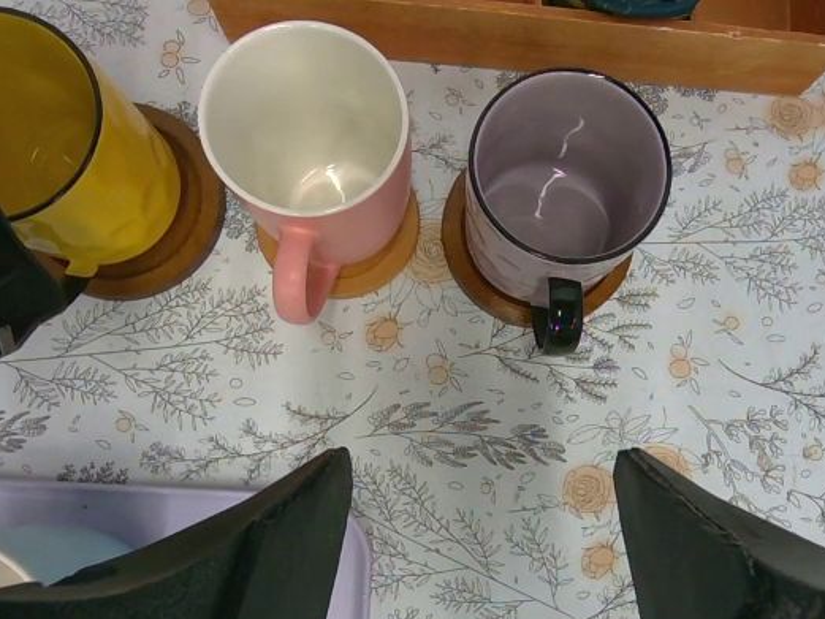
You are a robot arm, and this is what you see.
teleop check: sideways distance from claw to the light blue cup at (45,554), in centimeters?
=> From here, 17.4 centimeters left.
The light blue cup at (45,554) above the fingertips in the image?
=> No.
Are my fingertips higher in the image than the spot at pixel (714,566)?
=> Yes.
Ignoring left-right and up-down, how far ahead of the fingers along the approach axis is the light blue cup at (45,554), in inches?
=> Around 0.9 inches to go.
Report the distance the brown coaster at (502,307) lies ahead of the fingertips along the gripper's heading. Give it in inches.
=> That'd be 6.7 inches.
